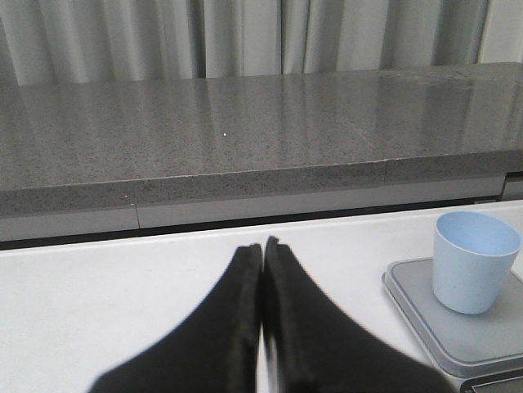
Q: Measure the cup for me, longest side. Answer in centimeters.
A: The physical length of the cup comes to roughly 9.9 cm.
Q: Where along the depth axis is the scale, counting from the camera, in centimeters?
A: The scale is at a depth of 36.5 cm.
Q: Please determine how far apart the cup located at (x=467, y=251) and the scale located at (x=476, y=350) are. Answer in centimeters.
A: The cup located at (x=467, y=251) and the scale located at (x=476, y=350) are 9.2 cm apart.
